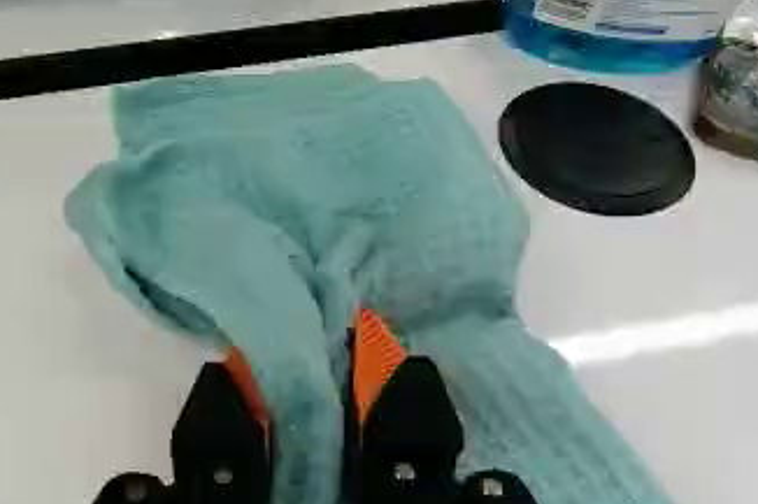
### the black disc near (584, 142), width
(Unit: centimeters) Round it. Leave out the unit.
9

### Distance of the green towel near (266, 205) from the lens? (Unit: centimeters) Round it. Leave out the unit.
23

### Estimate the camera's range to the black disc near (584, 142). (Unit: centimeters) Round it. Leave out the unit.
27

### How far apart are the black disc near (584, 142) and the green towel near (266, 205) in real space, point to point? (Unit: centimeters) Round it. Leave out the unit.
16

